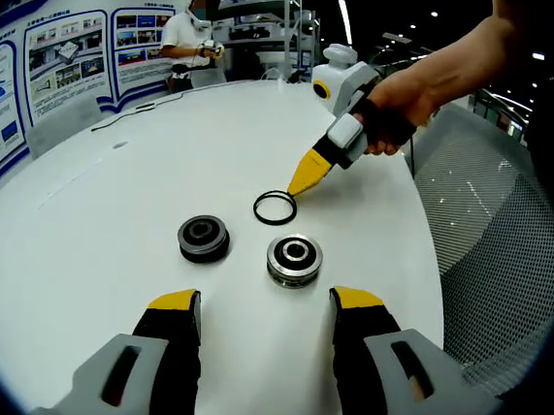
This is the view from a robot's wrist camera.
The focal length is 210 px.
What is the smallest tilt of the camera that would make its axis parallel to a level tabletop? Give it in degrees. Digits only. 40
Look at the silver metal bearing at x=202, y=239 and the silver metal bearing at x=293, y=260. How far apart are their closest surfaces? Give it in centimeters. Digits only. 3
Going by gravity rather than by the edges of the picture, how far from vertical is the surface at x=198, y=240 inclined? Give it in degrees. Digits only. 77
